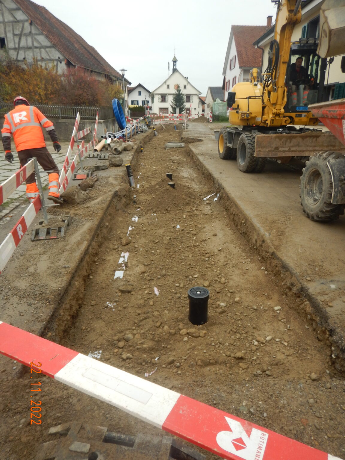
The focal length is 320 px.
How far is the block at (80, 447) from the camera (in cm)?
150.7
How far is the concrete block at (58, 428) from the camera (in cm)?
164.7
